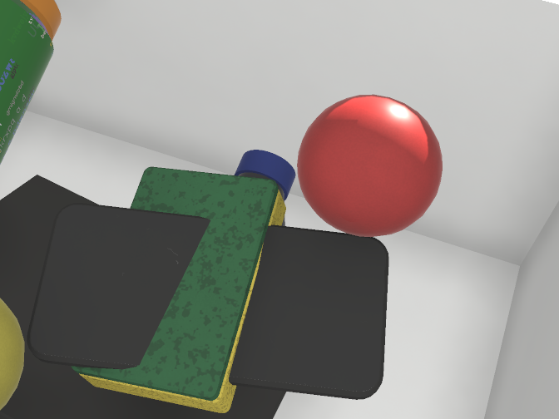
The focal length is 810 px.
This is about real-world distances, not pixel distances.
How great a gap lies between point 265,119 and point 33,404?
225 mm

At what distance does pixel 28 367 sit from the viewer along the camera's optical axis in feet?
1.23

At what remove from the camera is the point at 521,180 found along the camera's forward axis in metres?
0.47

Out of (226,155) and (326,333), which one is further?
(226,155)

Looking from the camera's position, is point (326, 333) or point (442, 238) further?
point (442, 238)

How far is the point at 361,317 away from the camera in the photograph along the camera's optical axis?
0.34 metres

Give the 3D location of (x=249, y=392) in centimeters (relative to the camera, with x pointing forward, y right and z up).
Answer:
(40.7, -1.5, -9.2)

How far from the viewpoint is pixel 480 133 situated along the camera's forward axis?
444 millimetres

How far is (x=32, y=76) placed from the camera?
41.2cm

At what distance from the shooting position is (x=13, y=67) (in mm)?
396

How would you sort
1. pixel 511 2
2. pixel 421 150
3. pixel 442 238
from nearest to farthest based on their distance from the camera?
1. pixel 421 150
2. pixel 511 2
3. pixel 442 238

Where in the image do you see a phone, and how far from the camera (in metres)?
[287,317], 0.343 metres

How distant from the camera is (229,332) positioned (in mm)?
330

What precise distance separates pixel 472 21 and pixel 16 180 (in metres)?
0.33

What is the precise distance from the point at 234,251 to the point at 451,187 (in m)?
0.19

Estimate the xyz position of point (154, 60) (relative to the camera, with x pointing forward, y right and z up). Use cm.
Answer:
(49.1, -7.6, 9.0)

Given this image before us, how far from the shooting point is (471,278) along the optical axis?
1.741 feet

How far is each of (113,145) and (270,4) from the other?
0.677 feet
